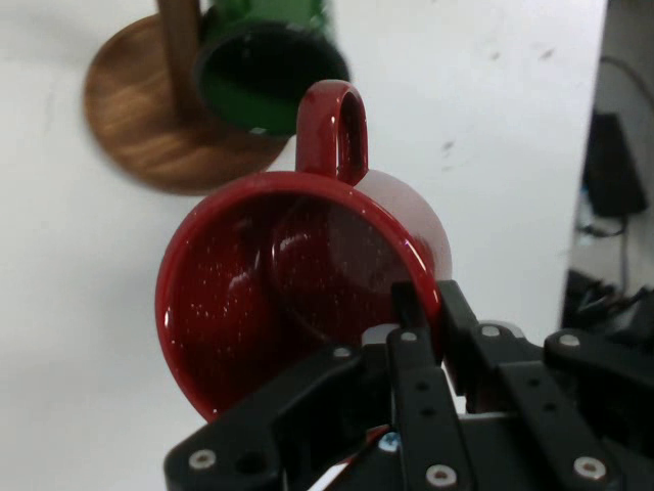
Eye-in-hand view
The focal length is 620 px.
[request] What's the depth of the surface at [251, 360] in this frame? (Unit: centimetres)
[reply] ~24 centimetres.
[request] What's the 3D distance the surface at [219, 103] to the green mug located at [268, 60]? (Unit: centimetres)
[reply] ~4 centimetres.
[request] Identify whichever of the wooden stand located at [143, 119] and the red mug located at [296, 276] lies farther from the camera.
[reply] The wooden stand.
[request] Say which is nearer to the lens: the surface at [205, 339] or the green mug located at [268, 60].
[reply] The surface at [205, 339].
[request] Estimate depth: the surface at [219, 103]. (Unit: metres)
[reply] ~0.36 metres.
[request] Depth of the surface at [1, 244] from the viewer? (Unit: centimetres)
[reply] ~39 centimetres.
